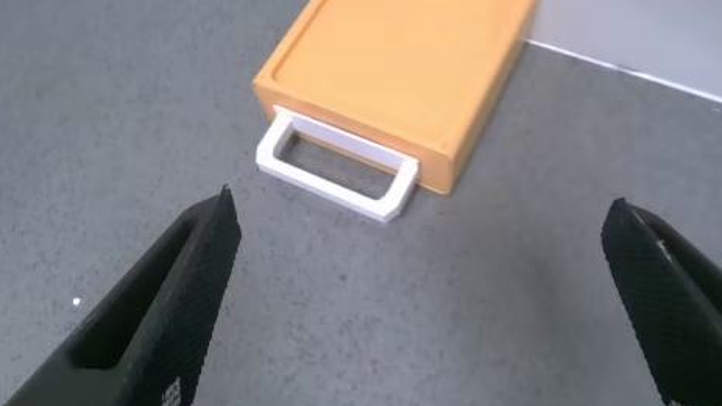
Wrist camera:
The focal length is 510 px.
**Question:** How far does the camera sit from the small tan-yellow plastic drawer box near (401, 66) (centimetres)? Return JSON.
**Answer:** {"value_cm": 46.0}

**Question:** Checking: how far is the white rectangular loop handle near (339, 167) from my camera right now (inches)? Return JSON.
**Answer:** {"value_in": 19.9}

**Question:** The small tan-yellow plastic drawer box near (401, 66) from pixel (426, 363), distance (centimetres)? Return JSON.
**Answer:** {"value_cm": 26.0}

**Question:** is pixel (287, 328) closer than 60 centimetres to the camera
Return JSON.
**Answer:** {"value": true}

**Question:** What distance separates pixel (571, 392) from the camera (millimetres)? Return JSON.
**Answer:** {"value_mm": 388}

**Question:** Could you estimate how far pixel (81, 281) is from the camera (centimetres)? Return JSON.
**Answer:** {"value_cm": 49.1}

